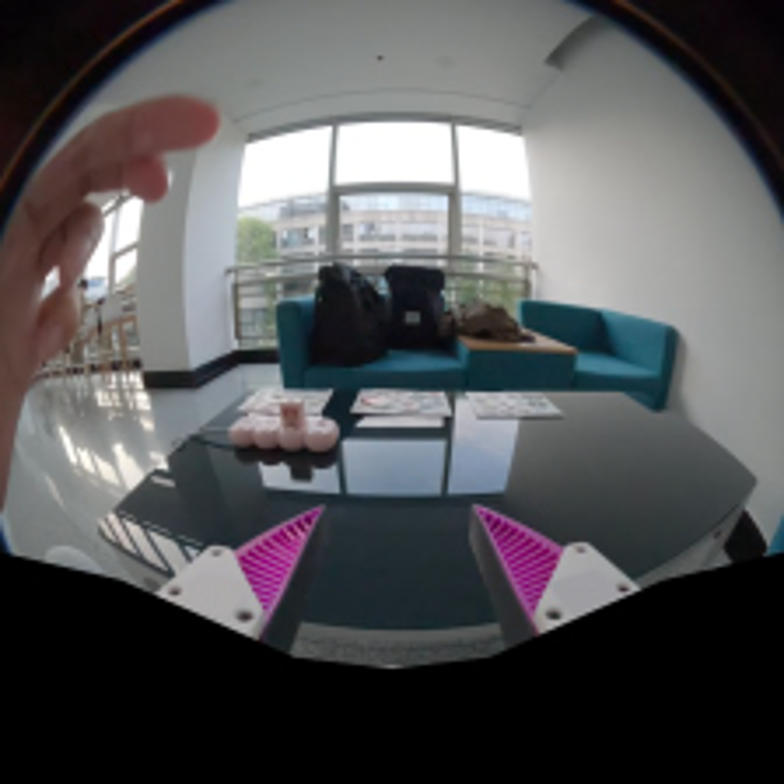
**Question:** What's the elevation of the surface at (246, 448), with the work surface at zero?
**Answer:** ~0.0 cm

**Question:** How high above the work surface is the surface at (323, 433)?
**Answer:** ~3.1 cm

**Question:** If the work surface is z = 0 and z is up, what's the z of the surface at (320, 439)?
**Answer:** ~2.3 cm

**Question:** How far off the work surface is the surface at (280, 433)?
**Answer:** ~2.9 cm

